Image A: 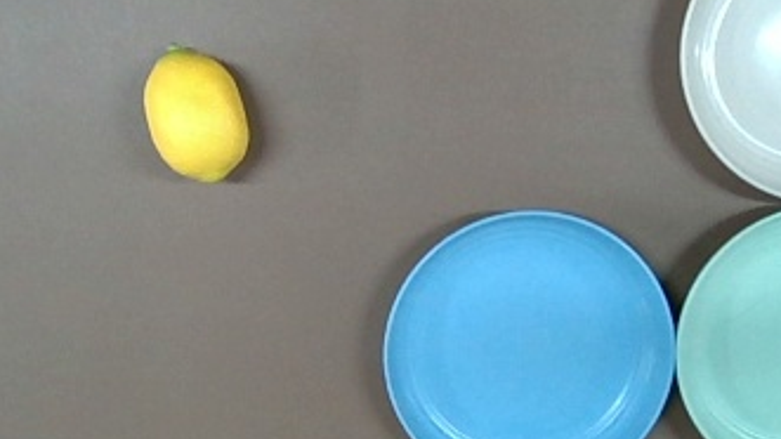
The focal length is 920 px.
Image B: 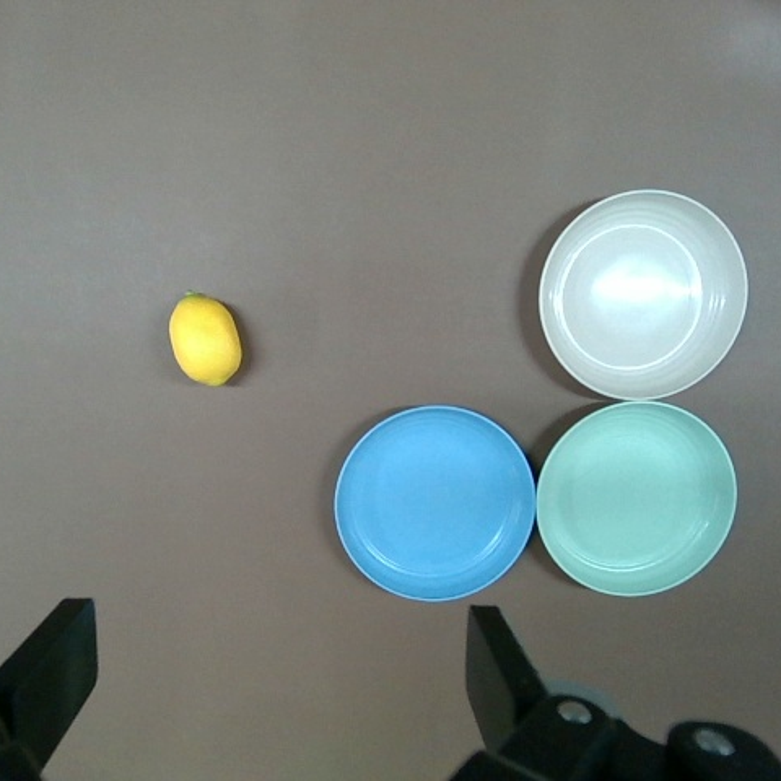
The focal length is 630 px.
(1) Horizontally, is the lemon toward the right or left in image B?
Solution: Left
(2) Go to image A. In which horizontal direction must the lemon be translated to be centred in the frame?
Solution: Right
